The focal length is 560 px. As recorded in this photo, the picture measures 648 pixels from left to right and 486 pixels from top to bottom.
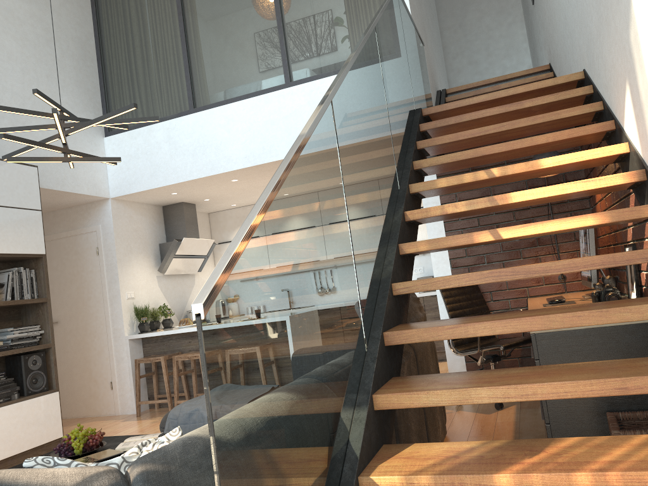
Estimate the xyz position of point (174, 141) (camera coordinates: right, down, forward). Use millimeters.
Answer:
(-1613, -1095, 6049)

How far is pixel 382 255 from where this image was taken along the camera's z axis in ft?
8.06

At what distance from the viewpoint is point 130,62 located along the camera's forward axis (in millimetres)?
6337

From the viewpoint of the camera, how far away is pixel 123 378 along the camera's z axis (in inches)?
243

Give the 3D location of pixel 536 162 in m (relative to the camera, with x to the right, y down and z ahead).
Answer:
(1.09, -0.41, 2.88)

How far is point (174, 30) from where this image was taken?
6146 millimetres

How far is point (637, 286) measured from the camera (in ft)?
9.96

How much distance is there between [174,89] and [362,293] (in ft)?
15.7

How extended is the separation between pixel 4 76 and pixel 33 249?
173 centimetres

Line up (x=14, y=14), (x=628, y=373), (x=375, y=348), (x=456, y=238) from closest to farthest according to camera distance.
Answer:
(x=628, y=373), (x=375, y=348), (x=456, y=238), (x=14, y=14)

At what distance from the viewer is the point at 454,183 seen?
3.01 metres

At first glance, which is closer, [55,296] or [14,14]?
[14,14]

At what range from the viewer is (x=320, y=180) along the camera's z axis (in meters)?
1.83

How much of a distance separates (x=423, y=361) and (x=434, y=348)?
1.65ft

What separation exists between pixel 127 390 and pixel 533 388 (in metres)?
5.40

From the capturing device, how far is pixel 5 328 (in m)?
4.59

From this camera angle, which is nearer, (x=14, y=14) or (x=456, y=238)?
(x=456, y=238)

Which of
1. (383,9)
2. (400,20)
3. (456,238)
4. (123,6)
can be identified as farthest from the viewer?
(123,6)

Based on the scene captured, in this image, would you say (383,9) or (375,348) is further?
(383,9)

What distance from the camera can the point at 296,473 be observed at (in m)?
1.32

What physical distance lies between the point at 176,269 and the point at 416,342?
550 cm

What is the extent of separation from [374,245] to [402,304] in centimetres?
32

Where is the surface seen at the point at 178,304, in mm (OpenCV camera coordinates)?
(-1868, 785, 7217)
